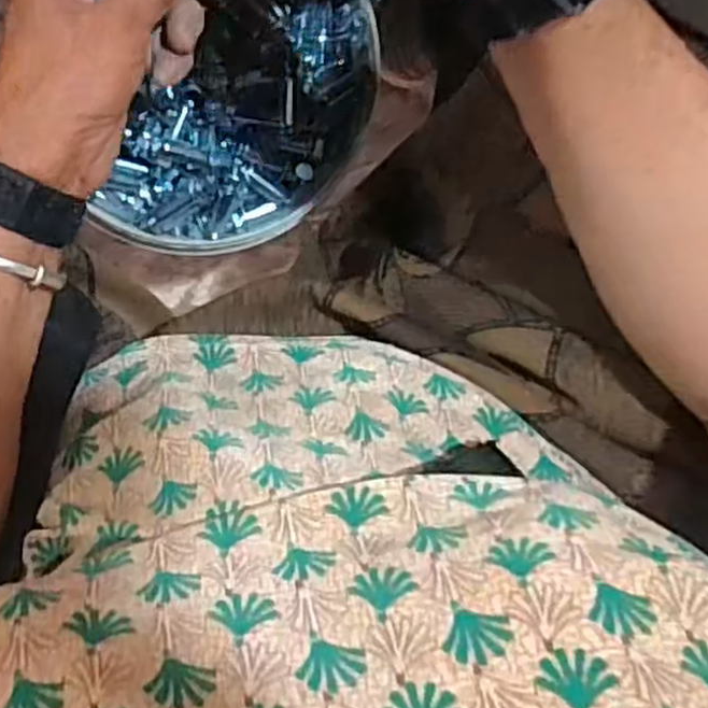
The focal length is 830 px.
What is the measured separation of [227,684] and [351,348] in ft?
0.644

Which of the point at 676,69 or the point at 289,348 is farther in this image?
the point at 289,348

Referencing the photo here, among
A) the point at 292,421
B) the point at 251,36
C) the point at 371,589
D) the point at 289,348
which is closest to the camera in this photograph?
the point at 371,589

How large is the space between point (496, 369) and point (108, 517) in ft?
0.663

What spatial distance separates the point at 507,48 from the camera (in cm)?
32.2

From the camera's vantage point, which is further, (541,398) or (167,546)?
(541,398)

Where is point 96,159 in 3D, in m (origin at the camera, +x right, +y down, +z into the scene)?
(-0.104, -0.078, 0.315)

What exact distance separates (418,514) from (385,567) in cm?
3.0

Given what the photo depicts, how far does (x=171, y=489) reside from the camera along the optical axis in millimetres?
322

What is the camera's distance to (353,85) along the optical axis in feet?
1.876

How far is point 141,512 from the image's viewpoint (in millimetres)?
315

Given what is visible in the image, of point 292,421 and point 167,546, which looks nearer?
point 167,546

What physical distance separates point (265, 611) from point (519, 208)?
24.6 cm

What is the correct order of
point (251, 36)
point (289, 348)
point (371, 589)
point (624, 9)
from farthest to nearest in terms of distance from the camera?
point (251, 36) → point (289, 348) → point (624, 9) → point (371, 589)

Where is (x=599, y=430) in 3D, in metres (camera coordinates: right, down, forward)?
(0.111, 0.033, 0.415)

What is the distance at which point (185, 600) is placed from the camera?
0.268m

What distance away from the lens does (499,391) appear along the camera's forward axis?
41.0 centimetres

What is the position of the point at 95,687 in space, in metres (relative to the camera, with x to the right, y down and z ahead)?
(-0.071, 0.089, 0.232)

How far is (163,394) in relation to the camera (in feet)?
1.170

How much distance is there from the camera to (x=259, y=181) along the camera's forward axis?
0.584 m

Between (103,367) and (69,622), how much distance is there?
0.165 meters

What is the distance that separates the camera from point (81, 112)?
291 millimetres
